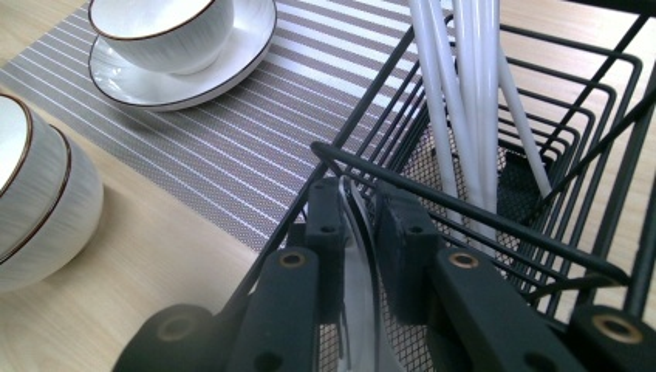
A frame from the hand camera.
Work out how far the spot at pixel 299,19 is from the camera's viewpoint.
Depth: 34.7 centimetres.
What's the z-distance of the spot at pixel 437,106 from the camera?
The depth is 13.6 centimetres.
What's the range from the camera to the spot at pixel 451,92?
That's 13.2 centimetres.
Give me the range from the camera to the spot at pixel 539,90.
It's roughly 26.7 centimetres from the lens.
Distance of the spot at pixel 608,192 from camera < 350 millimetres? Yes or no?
Yes.
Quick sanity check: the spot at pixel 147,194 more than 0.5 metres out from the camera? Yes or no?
No.
